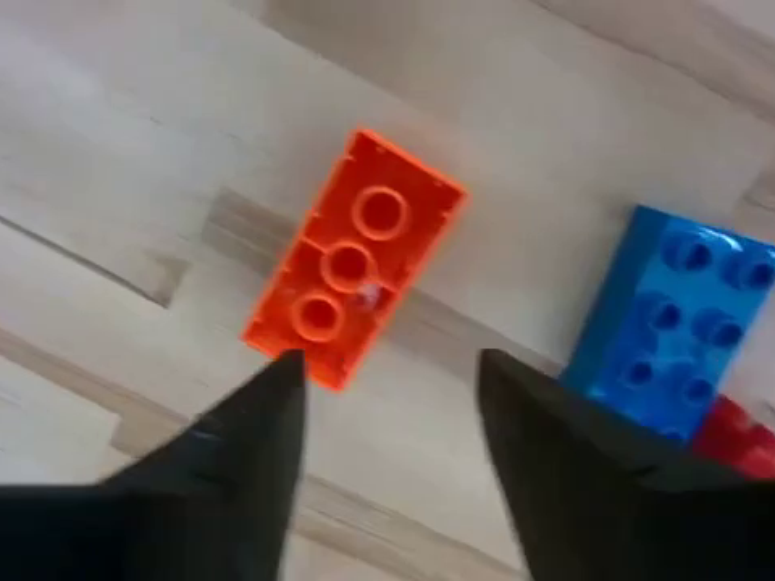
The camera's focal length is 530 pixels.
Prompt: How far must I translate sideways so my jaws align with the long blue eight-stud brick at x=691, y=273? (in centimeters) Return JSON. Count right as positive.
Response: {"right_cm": 7.2}

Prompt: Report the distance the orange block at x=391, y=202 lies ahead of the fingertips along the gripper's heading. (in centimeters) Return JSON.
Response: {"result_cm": 3.5}

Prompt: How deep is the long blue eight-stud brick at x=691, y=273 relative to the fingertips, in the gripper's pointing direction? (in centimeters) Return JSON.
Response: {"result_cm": 2.6}

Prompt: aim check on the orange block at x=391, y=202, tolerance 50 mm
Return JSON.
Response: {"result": true}

